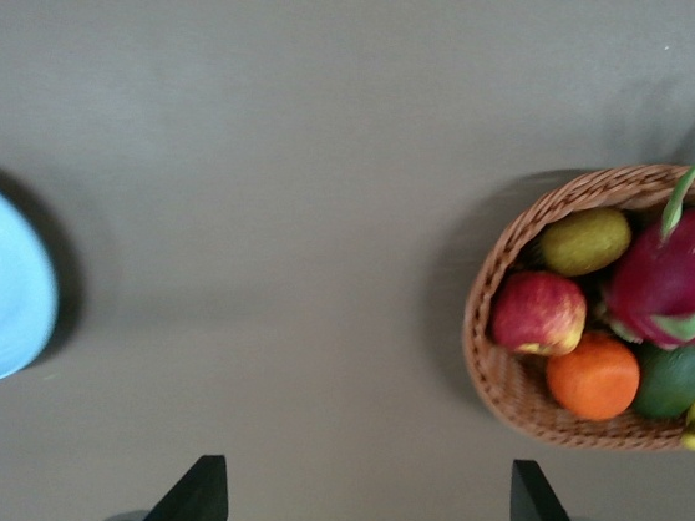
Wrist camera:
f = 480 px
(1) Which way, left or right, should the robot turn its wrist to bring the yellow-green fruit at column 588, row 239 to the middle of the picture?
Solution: right
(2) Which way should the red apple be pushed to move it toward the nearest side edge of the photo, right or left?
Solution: right
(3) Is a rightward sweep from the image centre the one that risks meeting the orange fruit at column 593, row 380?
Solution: yes
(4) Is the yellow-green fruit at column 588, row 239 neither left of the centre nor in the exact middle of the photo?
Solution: yes
